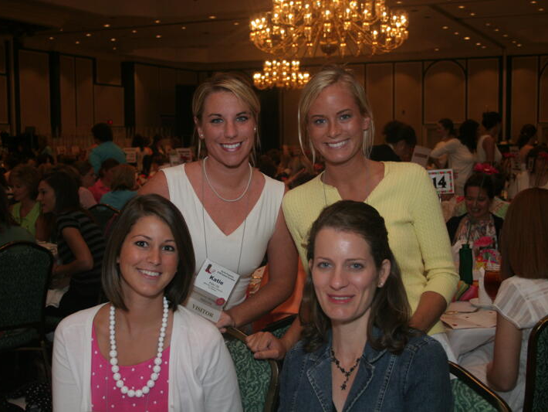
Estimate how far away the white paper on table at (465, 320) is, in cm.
302.3
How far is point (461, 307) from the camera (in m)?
3.253
